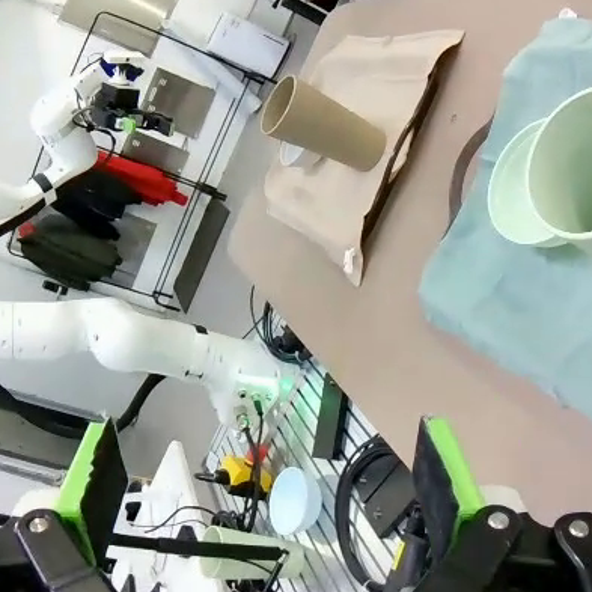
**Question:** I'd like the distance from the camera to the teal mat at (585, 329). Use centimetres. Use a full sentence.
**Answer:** The range from the camera to the teal mat at (585, 329) is 37.1 cm.

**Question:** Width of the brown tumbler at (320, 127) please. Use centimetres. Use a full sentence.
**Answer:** From the image, the width of the brown tumbler at (320, 127) is estimated at 7.3 cm.

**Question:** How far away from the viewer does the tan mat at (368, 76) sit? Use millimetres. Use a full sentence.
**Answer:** Seen from the camera, the tan mat at (368, 76) lies at a depth of 799 mm.

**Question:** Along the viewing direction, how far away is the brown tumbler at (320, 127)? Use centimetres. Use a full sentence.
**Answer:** The distance between the lens and the brown tumbler at (320, 127) is 68.6 cm.

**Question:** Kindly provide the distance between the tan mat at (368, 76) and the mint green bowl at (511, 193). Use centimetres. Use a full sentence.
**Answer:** The distance separating the tan mat at (368, 76) and the mint green bowl at (511, 193) is roughly 44.1 cm.

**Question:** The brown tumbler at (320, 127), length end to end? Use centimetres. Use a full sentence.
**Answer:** The estimated length of the brown tumbler at (320, 127) is 17.1 cm.

